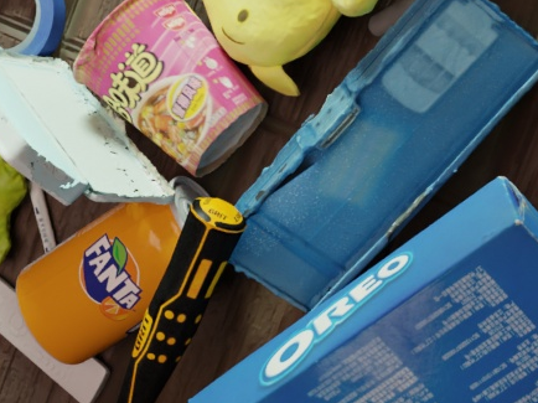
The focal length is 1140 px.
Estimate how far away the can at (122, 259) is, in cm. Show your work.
Endpoints: (22, 317), (206, 193)
Real size: about 15.3 cm
Size in pixels = sqrt((206 - 22)^2 + (317 - 193)^2) = 222 px
Distance = focal length * real size / size in pixels = 1140 * 15.3 / 222 = 78.6 cm
